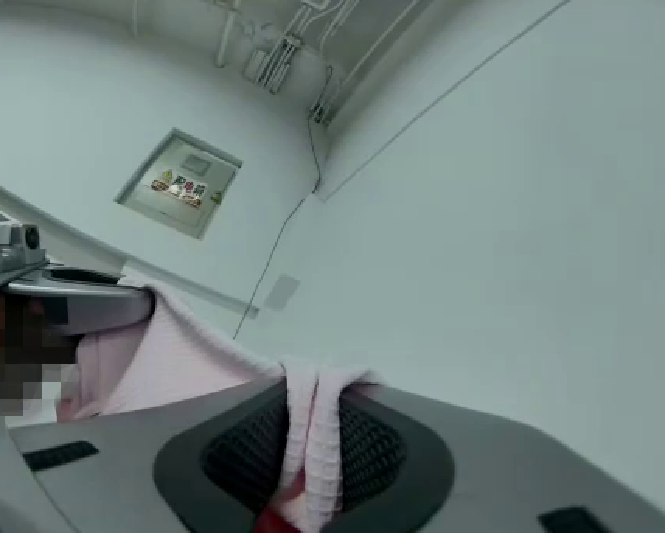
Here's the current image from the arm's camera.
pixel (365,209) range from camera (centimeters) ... 81.5
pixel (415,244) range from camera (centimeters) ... 53.6
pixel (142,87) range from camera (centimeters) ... 98.1
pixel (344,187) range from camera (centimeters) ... 109.1
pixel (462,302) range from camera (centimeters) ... 37.9
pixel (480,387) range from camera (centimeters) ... 29.0
